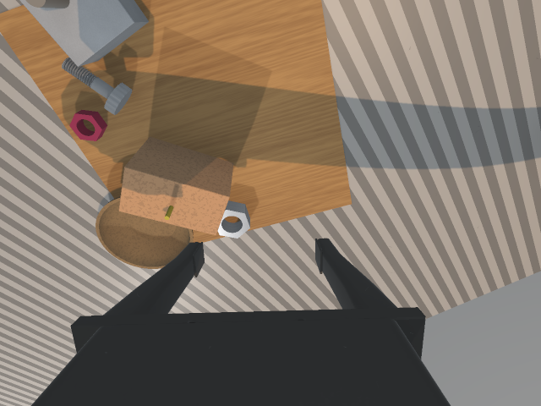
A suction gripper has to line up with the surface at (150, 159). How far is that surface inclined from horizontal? Around 90 deg.
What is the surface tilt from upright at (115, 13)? Around 90 deg.
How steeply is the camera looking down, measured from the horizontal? Around 57 deg.
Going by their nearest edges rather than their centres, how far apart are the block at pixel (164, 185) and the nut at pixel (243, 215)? Around 7 millimetres.
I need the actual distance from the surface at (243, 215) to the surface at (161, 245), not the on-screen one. Around 120 millimetres.
